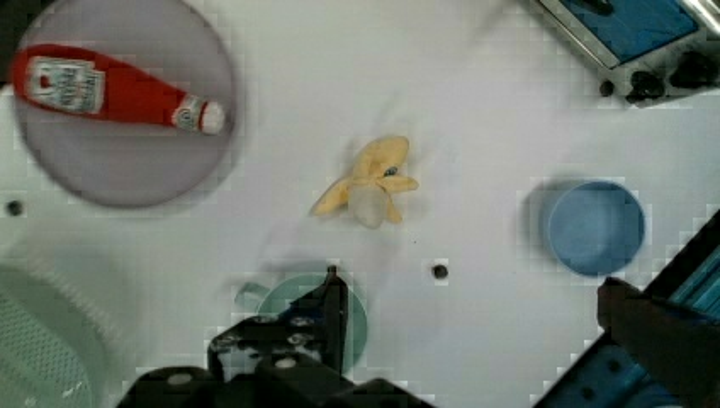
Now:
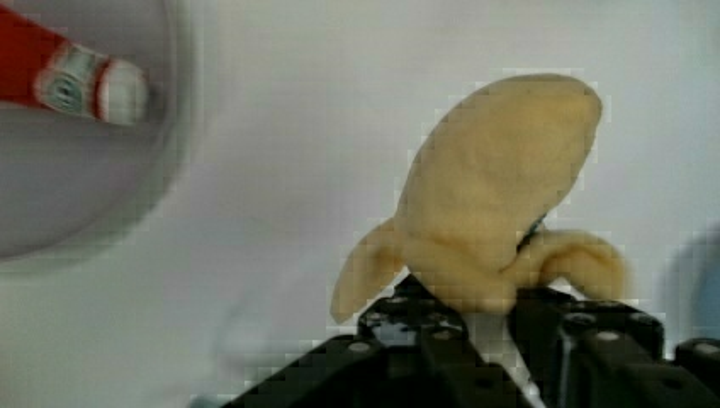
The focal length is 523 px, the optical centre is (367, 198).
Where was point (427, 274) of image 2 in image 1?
moved
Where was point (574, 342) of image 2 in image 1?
on the gripper
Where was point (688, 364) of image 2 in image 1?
on the gripper
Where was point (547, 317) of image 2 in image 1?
on the gripper
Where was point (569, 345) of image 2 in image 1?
on the gripper
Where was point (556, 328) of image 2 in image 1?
on the gripper
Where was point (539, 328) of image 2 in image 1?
on the gripper
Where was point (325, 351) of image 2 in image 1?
on the gripper
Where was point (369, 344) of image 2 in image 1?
on the gripper
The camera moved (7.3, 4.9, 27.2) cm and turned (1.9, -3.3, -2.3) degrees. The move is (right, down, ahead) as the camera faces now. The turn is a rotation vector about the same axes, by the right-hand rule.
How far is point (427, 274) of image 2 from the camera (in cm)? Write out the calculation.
In image 1: it moved, so can't triangulate
Depth ≈ 15.3 cm
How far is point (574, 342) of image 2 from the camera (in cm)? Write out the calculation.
In image 1: it moves with the camera, so can't triangulate
Depth ≈ 11.9 cm
